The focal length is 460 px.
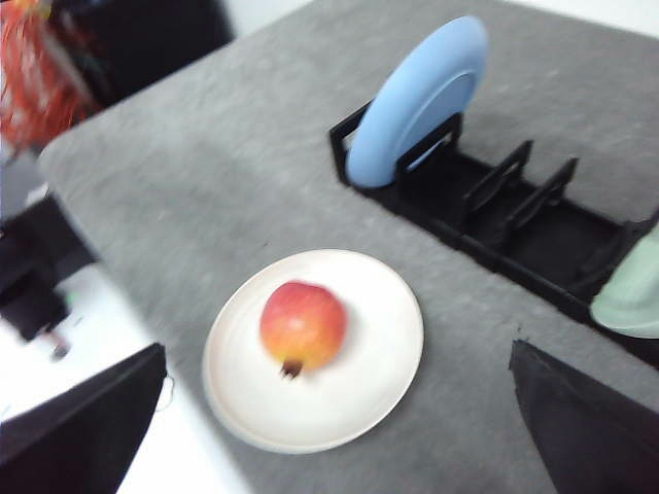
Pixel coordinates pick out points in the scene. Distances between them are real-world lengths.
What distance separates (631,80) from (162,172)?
65.9cm

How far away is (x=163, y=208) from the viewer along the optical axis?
622mm

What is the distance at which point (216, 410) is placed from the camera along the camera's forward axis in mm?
397

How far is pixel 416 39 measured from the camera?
0.797 metres

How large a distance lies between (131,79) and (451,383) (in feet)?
5.330

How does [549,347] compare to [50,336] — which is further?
[50,336]

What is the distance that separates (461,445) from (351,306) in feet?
0.529

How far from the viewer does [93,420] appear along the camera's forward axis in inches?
3.48

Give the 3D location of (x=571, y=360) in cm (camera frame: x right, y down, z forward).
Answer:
(19.8, 9.7, 39.7)

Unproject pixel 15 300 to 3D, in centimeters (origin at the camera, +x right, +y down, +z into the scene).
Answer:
(-31.5, 5.3, 45.7)

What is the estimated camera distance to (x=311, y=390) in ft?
1.362

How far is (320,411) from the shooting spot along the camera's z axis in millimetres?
401

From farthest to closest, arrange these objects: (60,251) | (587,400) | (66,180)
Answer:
1. (66,180)
2. (60,251)
3. (587,400)

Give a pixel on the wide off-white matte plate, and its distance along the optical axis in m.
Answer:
(381, 372), 0.416 m

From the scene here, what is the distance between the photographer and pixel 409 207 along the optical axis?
1.695 feet

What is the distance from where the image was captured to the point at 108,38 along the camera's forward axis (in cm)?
151.1

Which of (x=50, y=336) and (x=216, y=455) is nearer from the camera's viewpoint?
(x=216, y=455)

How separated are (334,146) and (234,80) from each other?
35.9 centimetres
